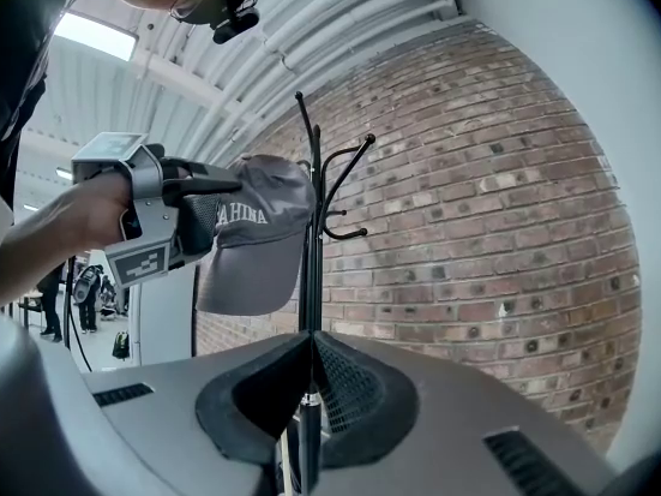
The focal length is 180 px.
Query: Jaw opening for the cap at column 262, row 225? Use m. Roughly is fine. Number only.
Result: 0.10
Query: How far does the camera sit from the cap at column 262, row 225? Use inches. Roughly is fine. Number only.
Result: 8
